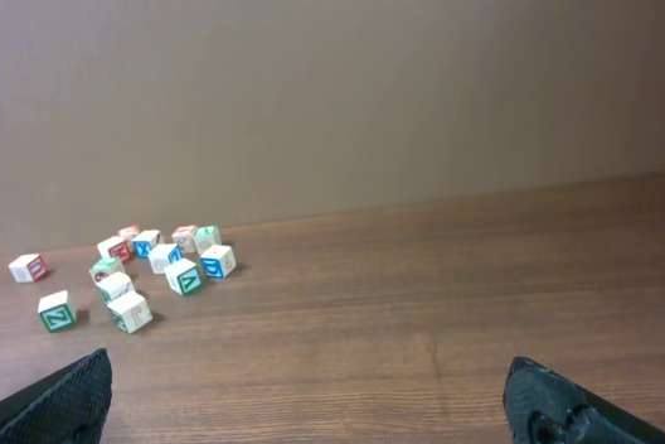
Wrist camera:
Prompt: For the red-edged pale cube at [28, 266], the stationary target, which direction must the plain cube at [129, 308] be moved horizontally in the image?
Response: left

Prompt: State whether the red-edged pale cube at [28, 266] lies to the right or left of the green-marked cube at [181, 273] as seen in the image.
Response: left

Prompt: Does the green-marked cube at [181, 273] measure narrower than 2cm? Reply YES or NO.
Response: NO

